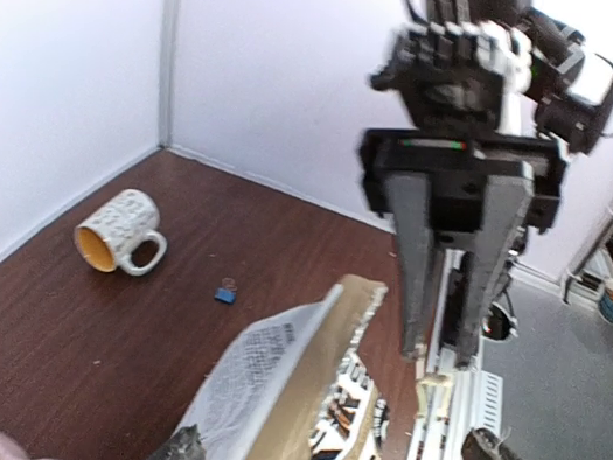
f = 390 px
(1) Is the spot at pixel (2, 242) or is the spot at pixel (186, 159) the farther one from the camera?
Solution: The spot at pixel (186, 159)
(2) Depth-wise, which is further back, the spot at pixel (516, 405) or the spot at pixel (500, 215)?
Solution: The spot at pixel (516, 405)
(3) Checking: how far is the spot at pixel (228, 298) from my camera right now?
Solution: 57.6 cm
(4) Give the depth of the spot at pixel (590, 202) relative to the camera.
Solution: 64.1 cm
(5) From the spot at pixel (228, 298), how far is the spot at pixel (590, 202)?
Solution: 70.2 cm
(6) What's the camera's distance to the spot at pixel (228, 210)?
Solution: 75.5 cm
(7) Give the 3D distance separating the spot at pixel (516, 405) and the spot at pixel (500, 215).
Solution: 50.3 cm
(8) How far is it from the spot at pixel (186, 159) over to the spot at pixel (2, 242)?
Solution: 45.3 cm
